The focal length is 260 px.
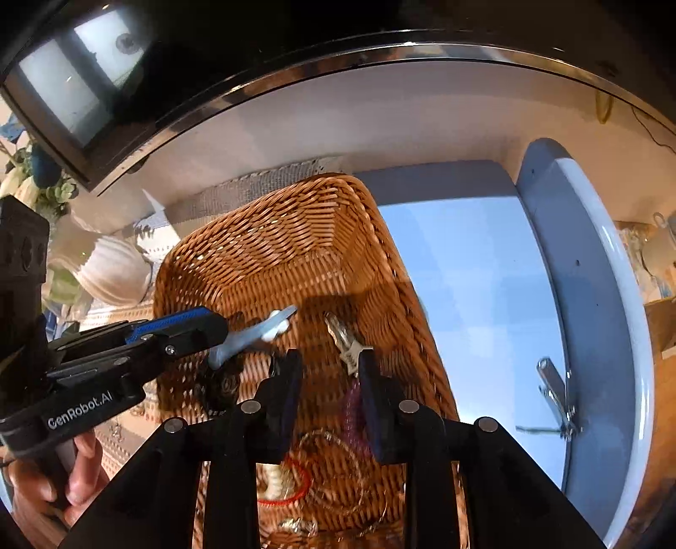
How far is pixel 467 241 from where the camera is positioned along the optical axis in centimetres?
20.3

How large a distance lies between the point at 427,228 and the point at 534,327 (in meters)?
0.126

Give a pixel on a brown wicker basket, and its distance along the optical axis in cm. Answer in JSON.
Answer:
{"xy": [275, 253], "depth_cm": 22.6}

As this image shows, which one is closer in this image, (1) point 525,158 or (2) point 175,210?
(1) point 525,158

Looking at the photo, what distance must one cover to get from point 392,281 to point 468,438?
94 mm

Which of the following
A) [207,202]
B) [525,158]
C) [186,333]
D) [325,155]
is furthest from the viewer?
[207,202]

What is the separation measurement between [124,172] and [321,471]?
0.816 feet

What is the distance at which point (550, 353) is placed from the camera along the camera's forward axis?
145mm

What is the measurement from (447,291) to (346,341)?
0.292 ft

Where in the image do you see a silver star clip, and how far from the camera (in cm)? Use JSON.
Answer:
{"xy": [348, 342], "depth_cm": 17.8}

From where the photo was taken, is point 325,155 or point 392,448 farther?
point 325,155

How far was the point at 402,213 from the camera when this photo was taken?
0.232m

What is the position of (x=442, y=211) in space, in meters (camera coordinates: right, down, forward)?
(0.102, -0.071, 0.221)

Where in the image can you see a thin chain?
(338, 455)

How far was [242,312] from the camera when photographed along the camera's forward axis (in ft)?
0.726

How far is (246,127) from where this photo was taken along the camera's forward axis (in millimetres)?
213

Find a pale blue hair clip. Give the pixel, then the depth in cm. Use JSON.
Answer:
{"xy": [253, 333], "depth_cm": 18.1}

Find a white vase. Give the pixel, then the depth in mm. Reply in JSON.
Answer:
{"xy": [113, 270], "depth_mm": 245}

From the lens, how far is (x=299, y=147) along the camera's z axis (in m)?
0.239

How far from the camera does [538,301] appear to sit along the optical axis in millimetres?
164

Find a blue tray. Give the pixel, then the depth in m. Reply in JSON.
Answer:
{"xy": [485, 295], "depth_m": 0.181}

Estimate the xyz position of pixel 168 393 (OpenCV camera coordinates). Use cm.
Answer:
(-12.1, 7.7, 15.2)

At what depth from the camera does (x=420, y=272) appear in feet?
0.672
